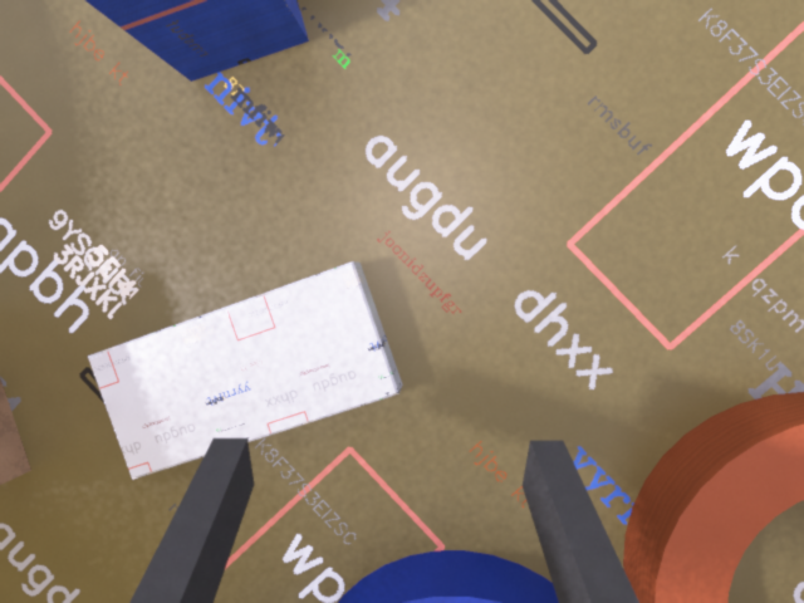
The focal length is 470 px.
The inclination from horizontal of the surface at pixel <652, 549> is 90°.
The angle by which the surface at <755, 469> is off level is 0°.
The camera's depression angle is 84°.
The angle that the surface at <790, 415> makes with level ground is 90°.
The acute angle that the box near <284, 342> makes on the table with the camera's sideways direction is 19°.
